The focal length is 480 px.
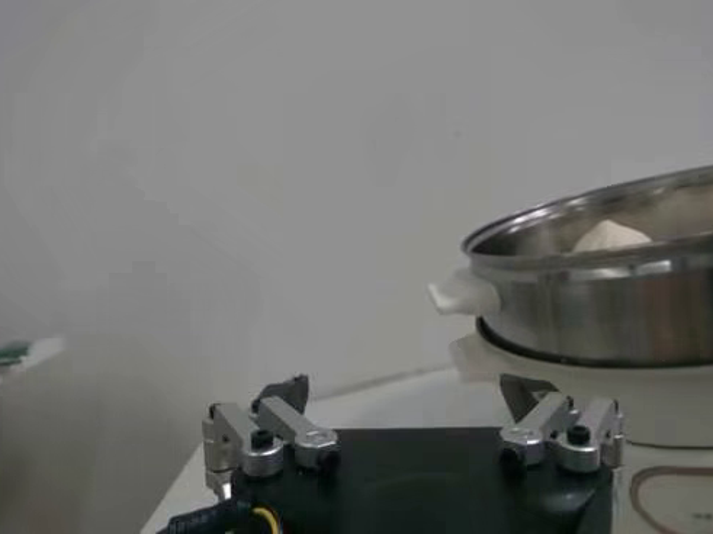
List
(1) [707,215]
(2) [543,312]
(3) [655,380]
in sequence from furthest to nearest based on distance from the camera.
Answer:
(1) [707,215], (2) [543,312], (3) [655,380]

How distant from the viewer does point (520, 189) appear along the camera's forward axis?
66.4 centimetres

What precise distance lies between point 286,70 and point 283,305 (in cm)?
32.8

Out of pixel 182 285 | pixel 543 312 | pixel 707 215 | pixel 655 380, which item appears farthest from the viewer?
pixel 182 285

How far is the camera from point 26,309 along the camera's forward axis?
2.393 feet

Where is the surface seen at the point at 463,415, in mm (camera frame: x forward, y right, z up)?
(570, 131, -180)

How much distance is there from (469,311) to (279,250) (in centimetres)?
40.2

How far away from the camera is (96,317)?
2.387 ft

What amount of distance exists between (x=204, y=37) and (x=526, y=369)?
59.0cm

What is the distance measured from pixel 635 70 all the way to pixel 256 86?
0.516m

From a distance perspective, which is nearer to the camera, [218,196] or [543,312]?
[543,312]

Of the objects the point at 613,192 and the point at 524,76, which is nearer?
the point at 613,192

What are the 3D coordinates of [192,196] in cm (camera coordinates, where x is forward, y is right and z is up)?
(68.7, -23.1, 9.9)

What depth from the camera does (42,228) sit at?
70.5cm

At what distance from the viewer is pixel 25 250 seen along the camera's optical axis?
2.336 ft

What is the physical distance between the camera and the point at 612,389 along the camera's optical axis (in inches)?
11.31

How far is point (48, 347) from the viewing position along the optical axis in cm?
61.9

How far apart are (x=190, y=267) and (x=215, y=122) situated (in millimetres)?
209

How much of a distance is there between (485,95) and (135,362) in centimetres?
64.4

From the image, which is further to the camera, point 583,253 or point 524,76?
point 524,76

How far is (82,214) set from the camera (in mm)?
698

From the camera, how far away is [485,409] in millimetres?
570

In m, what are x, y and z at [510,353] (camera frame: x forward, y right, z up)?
(0.338, 0.111, -0.062)
